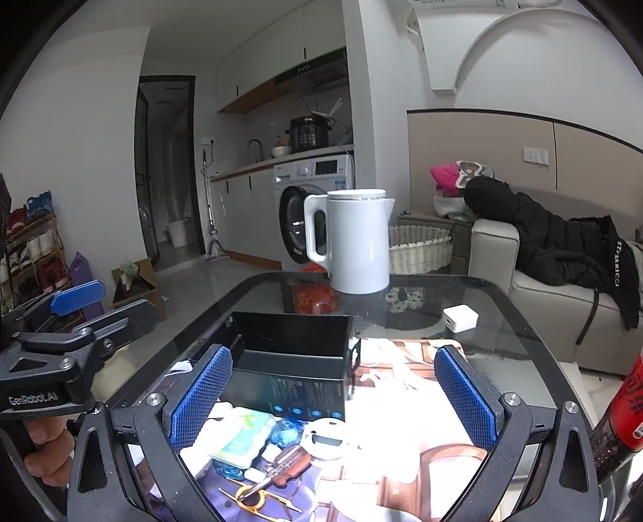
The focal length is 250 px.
Can the hand, opened 8.4 cm, get around the white kettle at pixel (356,258)? (Y/N)
N
Looking at this photo, is the white kettle at pixel (356,258) or the small white charger cube at pixel (458,318) farther from where the picture was taken?
That would be the white kettle.
